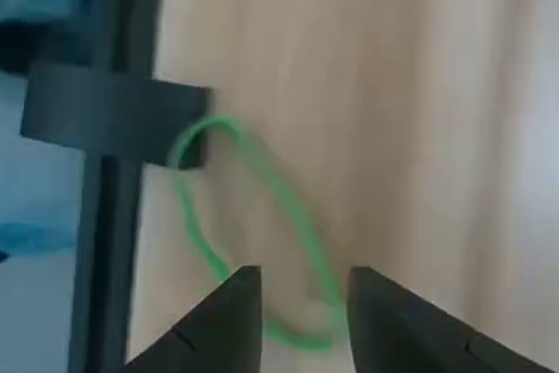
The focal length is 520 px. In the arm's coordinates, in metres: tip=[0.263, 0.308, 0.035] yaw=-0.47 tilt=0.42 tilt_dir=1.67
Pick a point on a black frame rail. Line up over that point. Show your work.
Black frame rail: at (114, 114)
Spot straight below the gripper: (330, 256)
Gap right in the image ~ -0.066 m
Gap up in the image ~ 0.043 m
Image right, in the arm's axes = (cos(yaw), sin(yaw)) = (cos(-0.47), sin(-0.47)) = (0.892, -0.453)
Image up, in the arm's axes = (-sin(yaw), cos(yaw)) = (0.453, 0.892)
Move = gap right * image right + gap up * image up = -0.066 * (0.892, -0.453) + 0.043 * (0.453, 0.892) = (-0.039, 0.068) m
Target = tip + move = (0.263, 0.308) + (-0.039, 0.068) = (0.224, 0.376) m
Distance to move = sqrt((-0.039)**2 + 0.068**2) = 0.078 m
Already lined up (within 0.02 m)? 0.078 >= 0.02, so no
